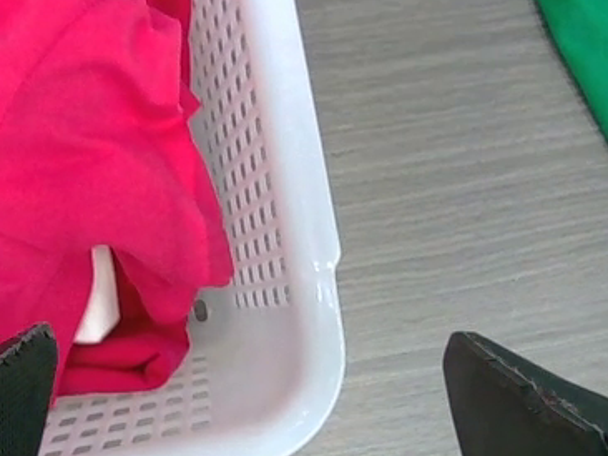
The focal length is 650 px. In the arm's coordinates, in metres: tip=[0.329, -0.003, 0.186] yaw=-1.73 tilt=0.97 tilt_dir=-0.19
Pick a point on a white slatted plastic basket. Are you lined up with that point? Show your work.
White slatted plastic basket: at (256, 390)
Spot straight below the gripper: (246, 333)
Error right in the image: about 0.003 m
Error up in the image: about -0.020 m
Image right, in the arm's axes = (cos(yaw), sin(yaw)) = (cos(-1.73), sin(-1.73)) = (-0.159, -0.987)
Image up, in the arm's axes = (-sin(yaw), cos(yaw)) = (0.987, -0.159)
Move = error right * image right + error up * image up = 0.003 * (-0.159, -0.987) + (-0.020) * (0.987, -0.159) = (-0.020, 0.000) m
Target = tip + move = (0.329, -0.003) + (-0.020, 0.000) = (0.309, -0.003) m
Length of the move = sqrt((-0.020)^2 + 0.000^2) = 0.02000 m
Lined up (within 0.02 m)? 0.02000 >= 0.02, so no
